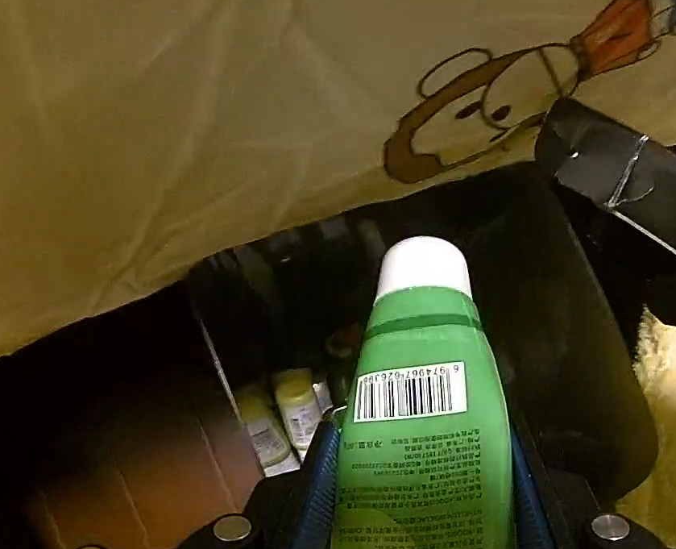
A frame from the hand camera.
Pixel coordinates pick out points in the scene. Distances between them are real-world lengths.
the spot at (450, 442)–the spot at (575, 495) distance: 0.030 m
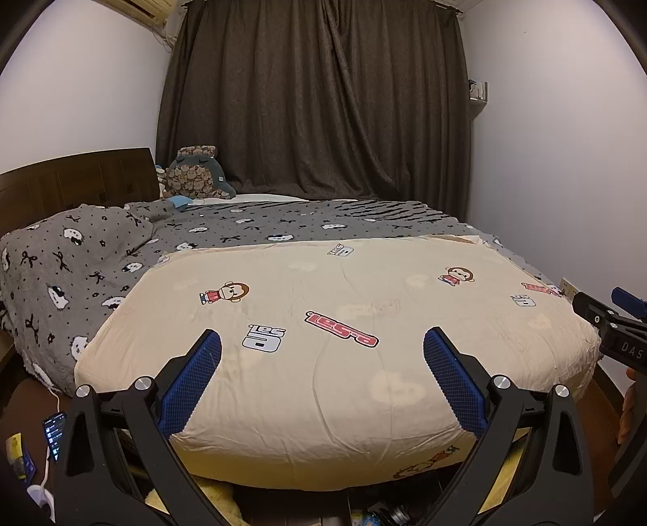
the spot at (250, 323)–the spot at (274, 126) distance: 1.597 m
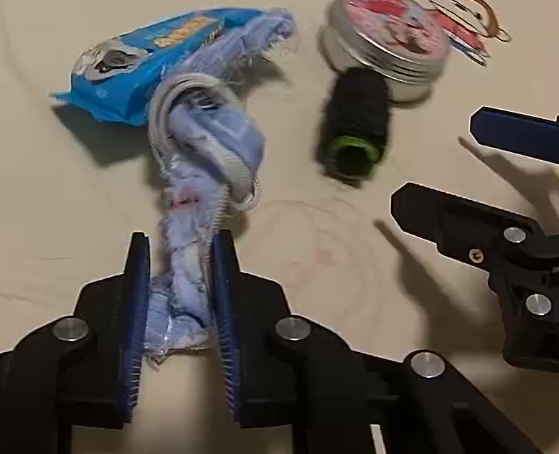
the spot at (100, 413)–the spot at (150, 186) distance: 0.094 m
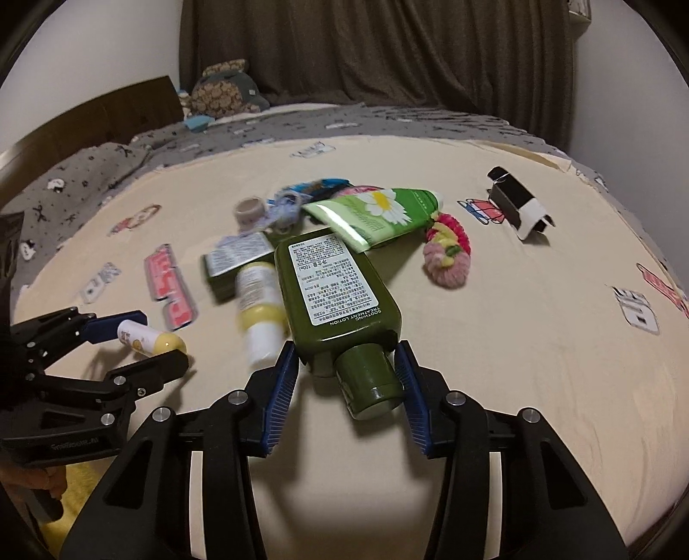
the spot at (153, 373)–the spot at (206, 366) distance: 0.044 m
